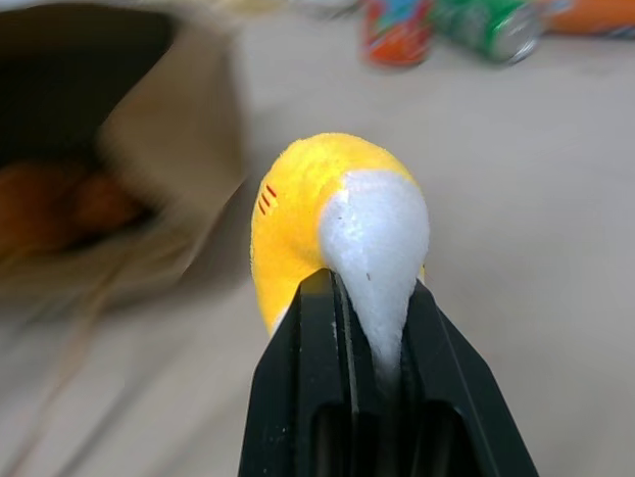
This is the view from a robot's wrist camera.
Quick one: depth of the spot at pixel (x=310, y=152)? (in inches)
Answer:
Around 4.1 in.
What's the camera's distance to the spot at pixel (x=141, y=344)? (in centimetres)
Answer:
19.8 cm.
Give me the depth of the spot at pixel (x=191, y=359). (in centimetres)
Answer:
Roughly 19.0 cm from the viewpoint.
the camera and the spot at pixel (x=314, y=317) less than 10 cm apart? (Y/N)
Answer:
Y
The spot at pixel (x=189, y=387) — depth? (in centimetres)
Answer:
Roughly 18.1 cm from the viewpoint.
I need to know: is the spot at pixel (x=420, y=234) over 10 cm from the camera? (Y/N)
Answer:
N
